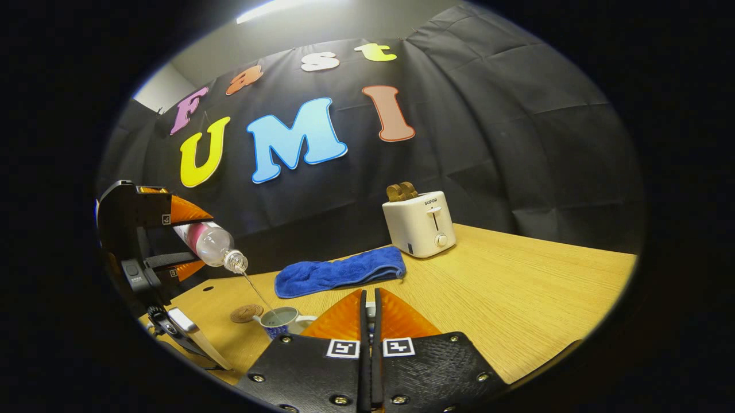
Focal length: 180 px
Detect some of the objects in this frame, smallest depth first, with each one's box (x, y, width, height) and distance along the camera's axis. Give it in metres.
- brown round coaster: [230, 304, 34, 19], 0.280 m
- white toaster: [382, 191, 74, 67], 0.421 m
- blue towel: [274, 246, 132, 52], 0.434 m
- blue letter M: [246, 98, 101, 86], 0.643 m
- brown letter I: [362, 85, 53, 57], 0.696 m

